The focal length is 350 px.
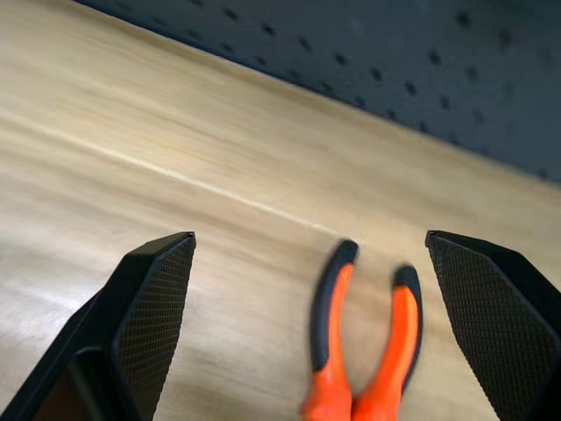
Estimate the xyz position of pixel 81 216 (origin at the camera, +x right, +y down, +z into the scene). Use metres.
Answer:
(-0.099, 0.003, 0.173)

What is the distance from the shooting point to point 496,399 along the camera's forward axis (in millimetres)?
71

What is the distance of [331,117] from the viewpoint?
0.241 meters

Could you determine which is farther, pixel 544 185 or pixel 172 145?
pixel 544 185

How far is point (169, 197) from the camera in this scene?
18.9 centimetres

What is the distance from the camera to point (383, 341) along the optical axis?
0.596 ft

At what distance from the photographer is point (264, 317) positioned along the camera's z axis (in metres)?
0.174

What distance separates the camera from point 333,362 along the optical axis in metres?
0.160

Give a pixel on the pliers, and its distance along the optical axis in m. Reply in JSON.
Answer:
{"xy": [400, 343], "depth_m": 0.175}

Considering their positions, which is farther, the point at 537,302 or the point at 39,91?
the point at 39,91

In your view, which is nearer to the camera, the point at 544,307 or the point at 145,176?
the point at 544,307

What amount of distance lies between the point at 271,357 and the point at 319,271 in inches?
2.06

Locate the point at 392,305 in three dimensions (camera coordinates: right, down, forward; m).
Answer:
(0.064, 0.053, 0.191)

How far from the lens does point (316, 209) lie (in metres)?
0.208

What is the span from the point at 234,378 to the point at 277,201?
97 millimetres

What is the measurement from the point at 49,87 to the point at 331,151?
175 mm

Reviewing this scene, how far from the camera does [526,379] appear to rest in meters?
0.062

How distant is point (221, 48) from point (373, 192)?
0.151 metres
